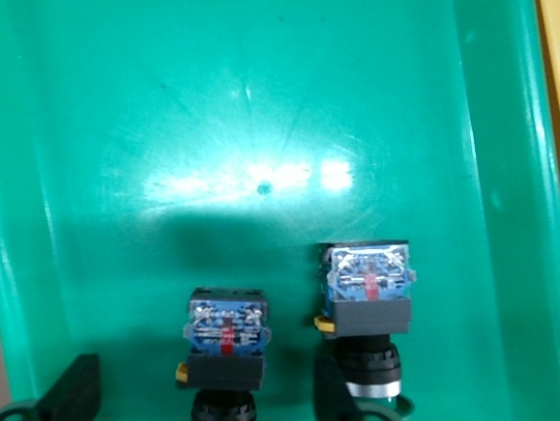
<question>What's the left-right and up-down distance between where the gripper is pointing and the green tray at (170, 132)?
[a] right 0.8 inches and down 3.9 inches [b] right 0.8 inches and up 3.9 inches [c] left 0.8 inches and up 3.9 inches [d] left 0.8 inches and down 3.9 inches</question>
<answer>[c] left 0.8 inches and up 3.9 inches</answer>
<question>Tool tip moves 1.2 inches along its heading. Still short of the green tray afterwards?
[a] No [b] Yes</question>
<answer>[b] Yes</answer>
